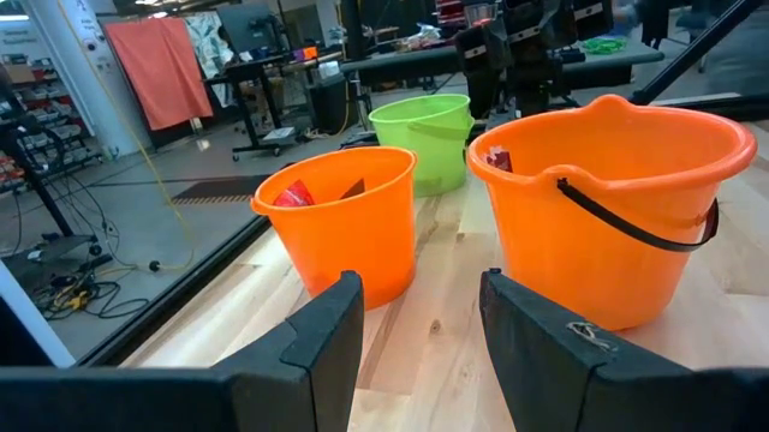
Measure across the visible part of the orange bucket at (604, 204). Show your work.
Actual size ≈ 16.5 cm
Opposite edges: (491, 129), (703, 243)
Size in the image = √((703 - 491)² + (243 - 129)²) = 241 px
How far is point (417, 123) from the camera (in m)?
0.494
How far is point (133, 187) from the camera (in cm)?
411.6
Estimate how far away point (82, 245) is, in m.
2.828
